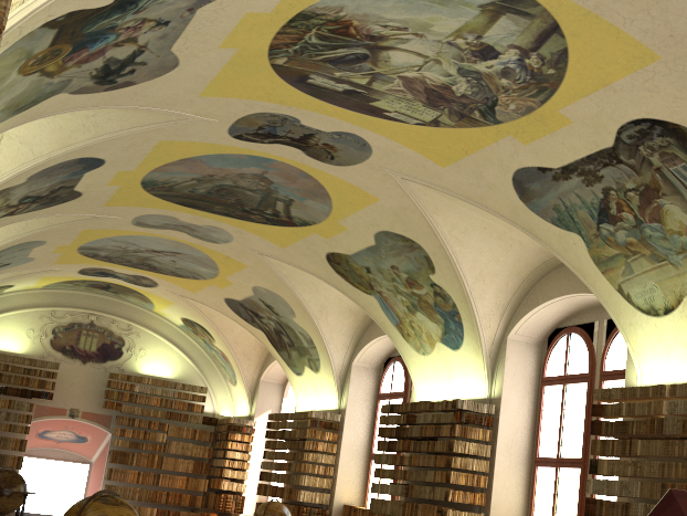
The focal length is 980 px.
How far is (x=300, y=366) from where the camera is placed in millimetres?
29000

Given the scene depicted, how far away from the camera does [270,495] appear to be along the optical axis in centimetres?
2799

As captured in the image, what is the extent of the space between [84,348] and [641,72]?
26.0m

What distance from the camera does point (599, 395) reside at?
15245 mm

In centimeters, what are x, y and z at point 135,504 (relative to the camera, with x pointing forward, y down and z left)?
(3384, 844, 711)

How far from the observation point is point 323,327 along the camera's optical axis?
26.5 m

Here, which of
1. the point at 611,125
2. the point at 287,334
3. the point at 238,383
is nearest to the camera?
the point at 611,125

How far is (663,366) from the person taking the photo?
15.3 meters

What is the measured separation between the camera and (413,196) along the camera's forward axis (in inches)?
701

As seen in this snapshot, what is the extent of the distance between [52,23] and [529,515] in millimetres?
13675

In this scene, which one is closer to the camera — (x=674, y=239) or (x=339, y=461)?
(x=674, y=239)

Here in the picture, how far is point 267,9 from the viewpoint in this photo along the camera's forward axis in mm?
11792

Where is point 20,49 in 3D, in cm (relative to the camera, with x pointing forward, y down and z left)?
(1003, -208, 321)

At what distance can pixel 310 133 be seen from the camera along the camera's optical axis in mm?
16516

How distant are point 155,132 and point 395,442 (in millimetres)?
9003

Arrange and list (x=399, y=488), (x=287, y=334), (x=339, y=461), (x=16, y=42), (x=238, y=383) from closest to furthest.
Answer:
(x=16, y=42) < (x=399, y=488) < (x=339, y=461) < (x=287, y=334) < (x=238, y=383)

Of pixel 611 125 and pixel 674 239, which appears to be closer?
pixel 611 125

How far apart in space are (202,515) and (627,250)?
2210 centimetres

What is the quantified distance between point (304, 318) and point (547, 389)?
877 centimetres

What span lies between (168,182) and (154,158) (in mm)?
1919

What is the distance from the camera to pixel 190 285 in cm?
2989

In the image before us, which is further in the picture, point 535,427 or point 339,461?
point 339,461

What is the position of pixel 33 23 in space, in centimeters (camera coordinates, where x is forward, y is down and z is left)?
(953, -221, 292)
